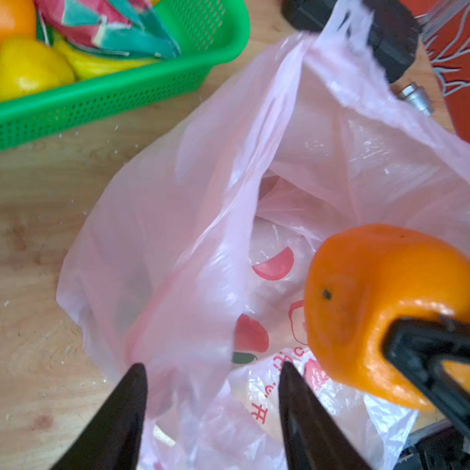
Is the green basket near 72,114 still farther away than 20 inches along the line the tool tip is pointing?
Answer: no
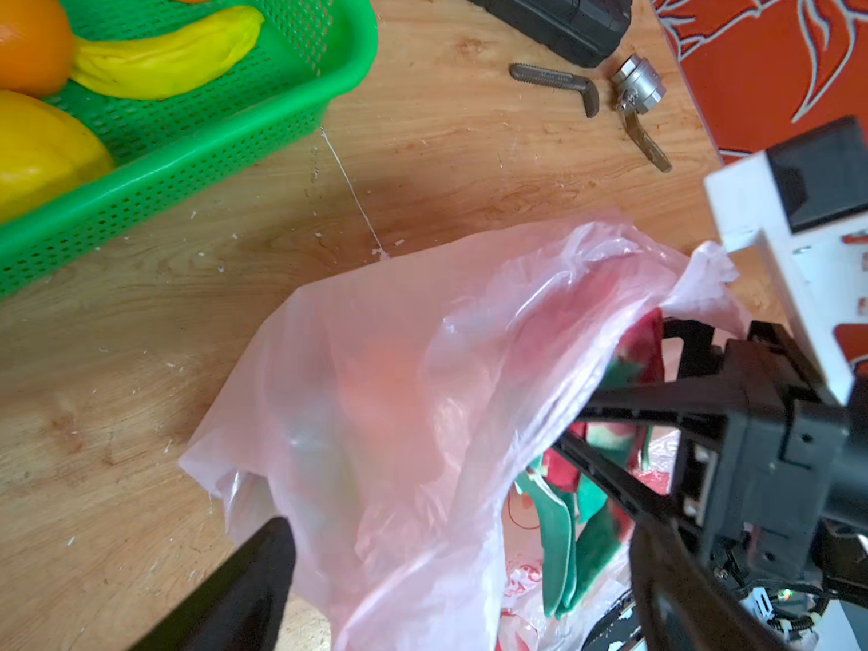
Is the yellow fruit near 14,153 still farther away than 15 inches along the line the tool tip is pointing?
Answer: no
